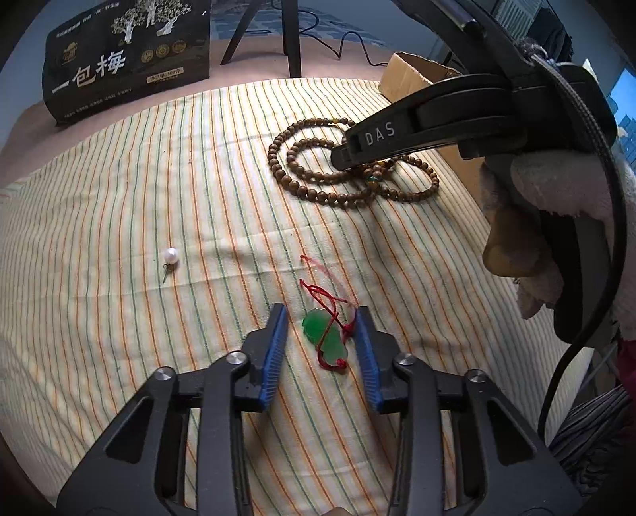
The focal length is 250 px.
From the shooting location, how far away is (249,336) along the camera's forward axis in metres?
0.092

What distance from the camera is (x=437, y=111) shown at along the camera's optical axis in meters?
0.065

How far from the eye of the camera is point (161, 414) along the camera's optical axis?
45 millimetres

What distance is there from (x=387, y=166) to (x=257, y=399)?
0.186 m

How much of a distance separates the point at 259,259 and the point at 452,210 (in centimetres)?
16.3

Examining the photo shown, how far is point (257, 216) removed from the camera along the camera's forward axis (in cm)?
14.5

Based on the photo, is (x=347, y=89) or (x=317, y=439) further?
(x=347, y=89)

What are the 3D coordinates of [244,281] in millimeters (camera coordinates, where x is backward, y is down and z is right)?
(-125, 16, -39)

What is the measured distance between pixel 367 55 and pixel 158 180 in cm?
46.7

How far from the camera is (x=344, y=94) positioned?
0.246m

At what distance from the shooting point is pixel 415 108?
2.82 inches

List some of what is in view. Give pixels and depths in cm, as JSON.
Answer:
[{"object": "loose pearl earring", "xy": [171, 255], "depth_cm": 11.8}, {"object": "green pendant", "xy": [324, 338], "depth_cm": 12.0}, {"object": "striped cloth", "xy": [119, 198], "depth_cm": 12.9}]

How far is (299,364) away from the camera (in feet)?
0.368

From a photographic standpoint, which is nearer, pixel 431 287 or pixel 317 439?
pixel 317 439

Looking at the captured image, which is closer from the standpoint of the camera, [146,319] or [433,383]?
[433,383]

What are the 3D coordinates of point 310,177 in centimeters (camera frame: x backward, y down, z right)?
(-16.6, -5.2, -0.6)

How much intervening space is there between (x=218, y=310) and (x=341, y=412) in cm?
8.2

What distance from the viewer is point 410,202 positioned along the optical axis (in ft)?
0.587
